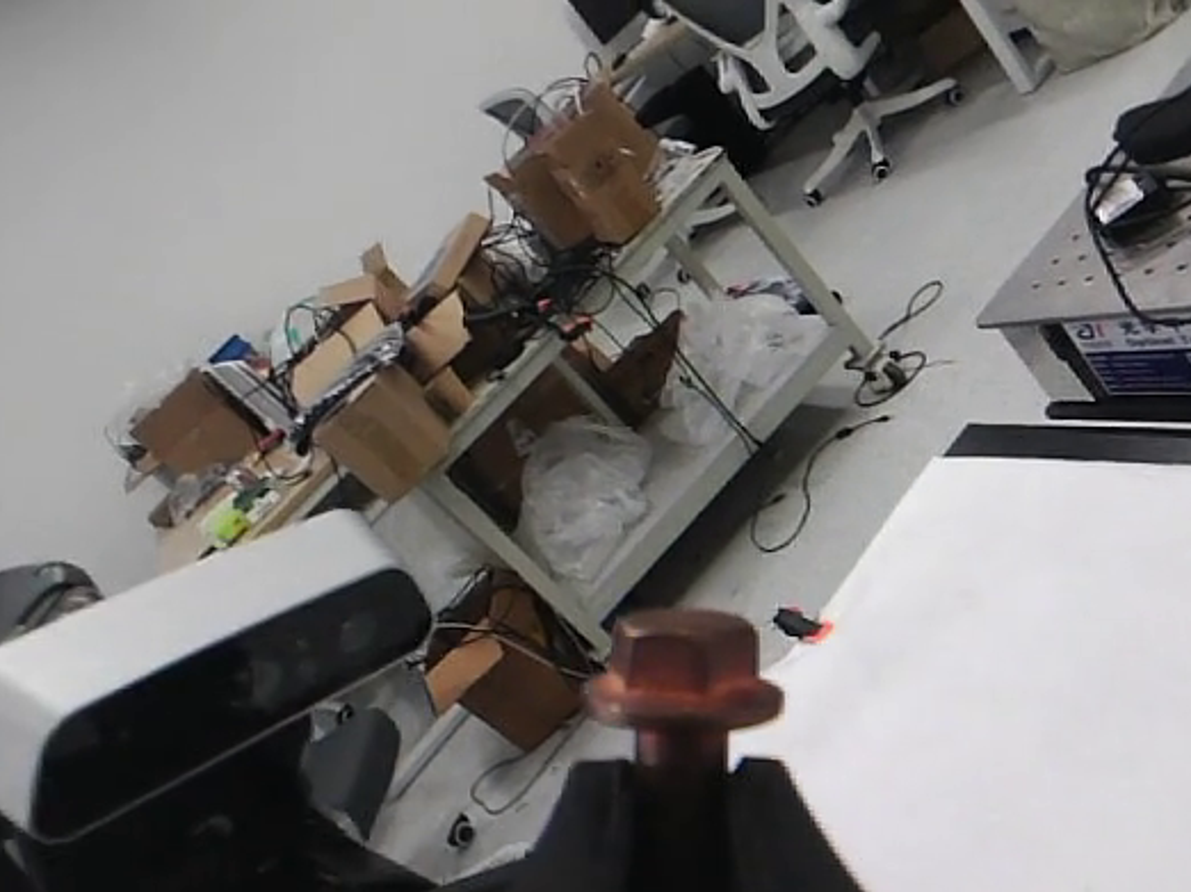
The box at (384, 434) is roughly 207mm across.
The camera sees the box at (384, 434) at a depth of 2226mm.
